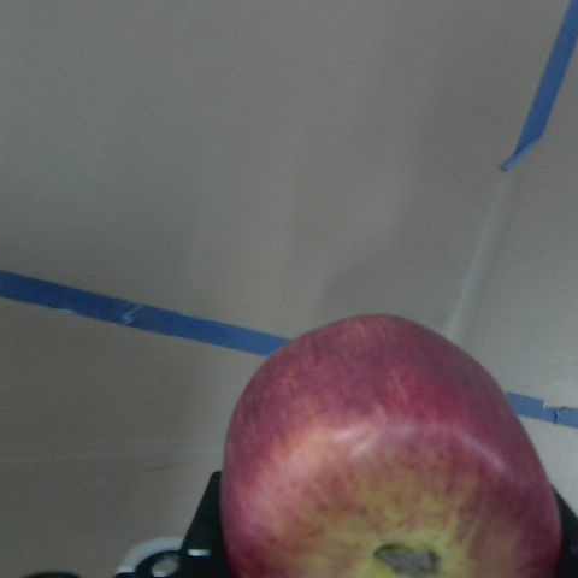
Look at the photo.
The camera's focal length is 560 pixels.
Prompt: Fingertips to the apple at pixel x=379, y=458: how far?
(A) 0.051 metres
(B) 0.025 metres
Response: (A) 0.051 metres

